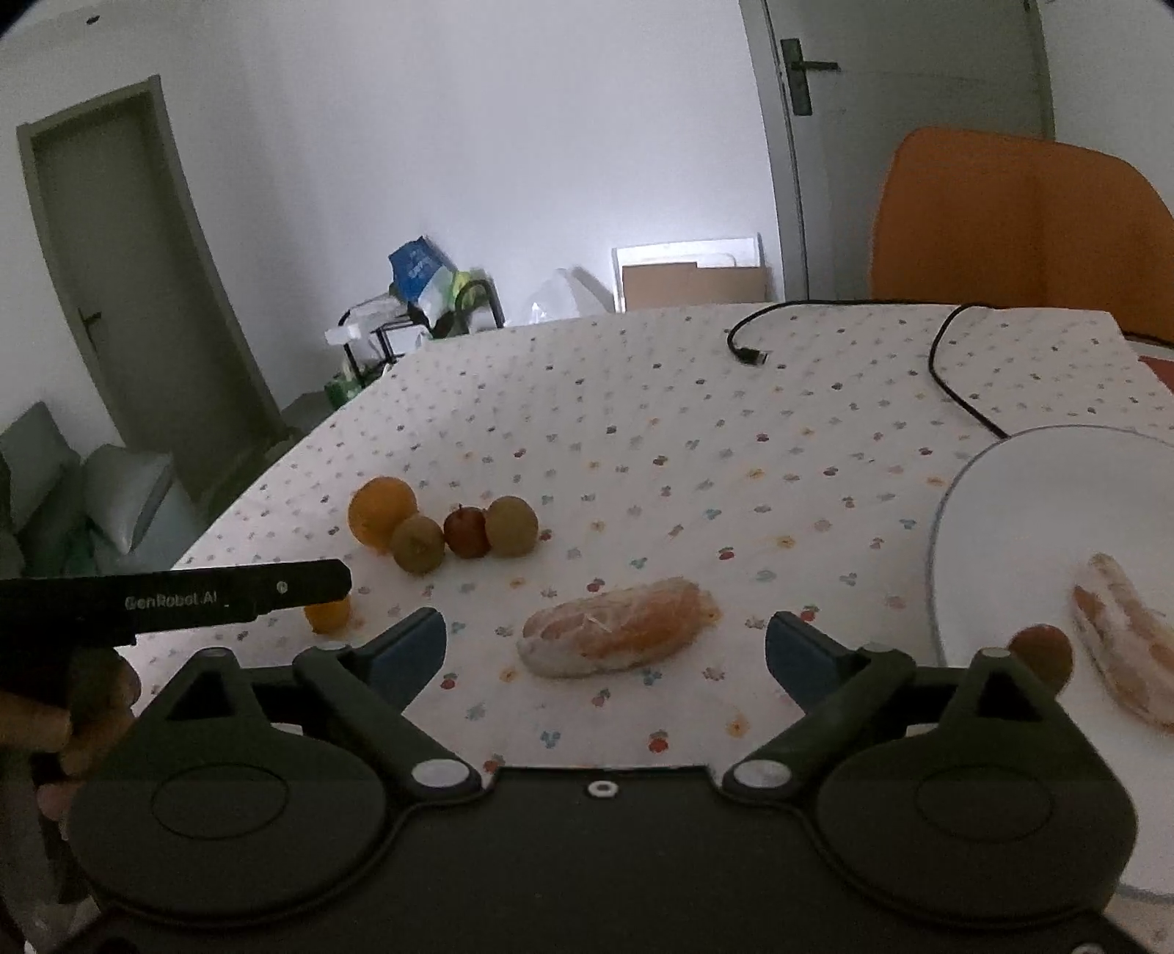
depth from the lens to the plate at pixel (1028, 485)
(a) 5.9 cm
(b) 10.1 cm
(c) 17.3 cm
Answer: (c)
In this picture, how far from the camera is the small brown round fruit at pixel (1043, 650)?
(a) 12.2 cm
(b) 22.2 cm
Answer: (a)
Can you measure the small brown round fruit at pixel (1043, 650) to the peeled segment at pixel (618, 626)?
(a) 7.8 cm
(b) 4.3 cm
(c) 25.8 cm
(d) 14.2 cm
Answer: (d)
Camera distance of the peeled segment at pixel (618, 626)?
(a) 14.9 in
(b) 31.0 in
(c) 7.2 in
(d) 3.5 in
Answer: (c)
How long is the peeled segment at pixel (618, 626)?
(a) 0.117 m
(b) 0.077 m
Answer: (b)
